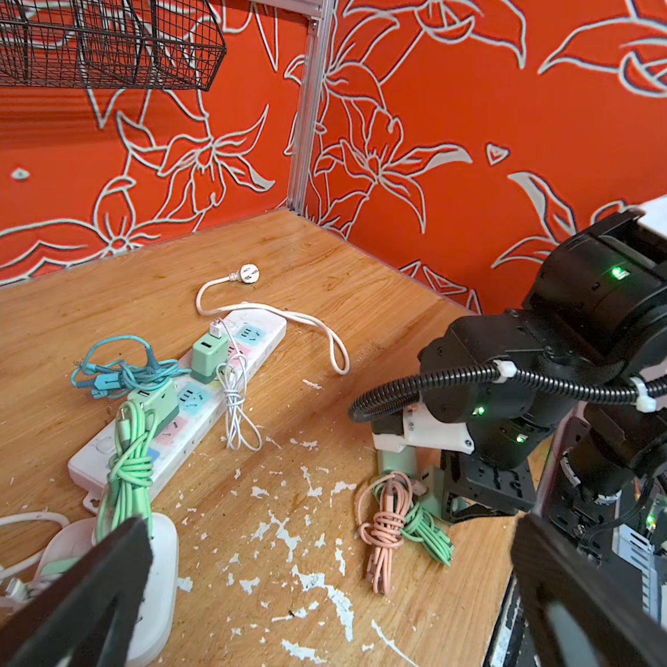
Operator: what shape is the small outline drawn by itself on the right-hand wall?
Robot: a heart
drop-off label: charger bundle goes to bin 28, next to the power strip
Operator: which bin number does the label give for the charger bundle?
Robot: bin 28
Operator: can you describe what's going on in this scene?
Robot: a black robot arm on the right is reaching over a wooden table, next to some green plug blocks and bundled pink and green cables. on the left there's a long white power strip with green chargers and tied-up cables around it. the walls behind are red-orange with white flower outlines, and a dark wire basket hangs at the top left.
Operator: Is the power strip @ (192, 431) further left than the gripper is?
Robot: Yes
Operator: As viewed from the wrist camera, by how much is the spot @ (164, 548) above or below the gripper's line? Reply in plain English.
Robot: The vertical component of the spot @ (164, 548)'s offset from the gripper axis, in the wrist image, is 209 mm down.
Operator: Horizontally speaking, is the spot @ (164, 548) right of the tool tip?
Robot: No
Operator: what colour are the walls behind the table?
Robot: red-orange with white line drawings
